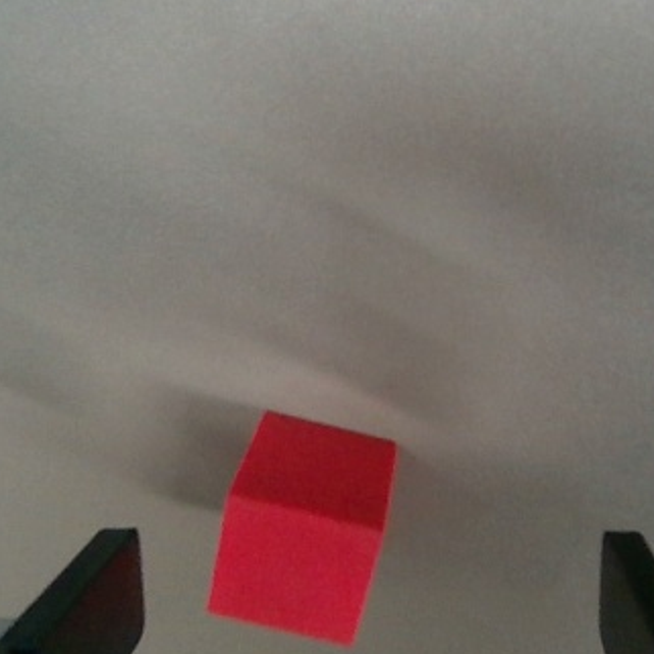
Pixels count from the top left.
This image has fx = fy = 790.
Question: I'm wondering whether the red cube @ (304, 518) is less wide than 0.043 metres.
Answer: Yes

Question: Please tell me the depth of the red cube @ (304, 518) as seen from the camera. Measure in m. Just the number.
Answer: 0.159

